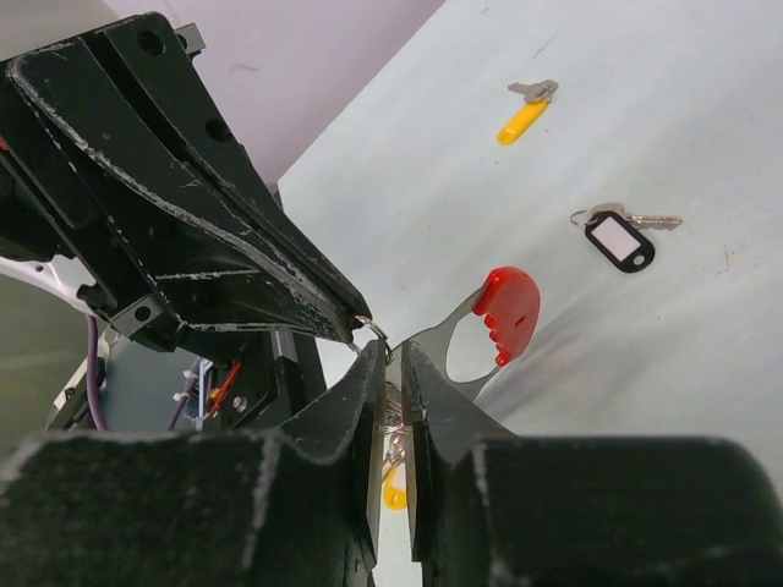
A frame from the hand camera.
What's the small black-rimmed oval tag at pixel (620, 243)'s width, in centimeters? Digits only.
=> 2.2
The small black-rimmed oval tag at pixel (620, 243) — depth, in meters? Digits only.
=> 0.267
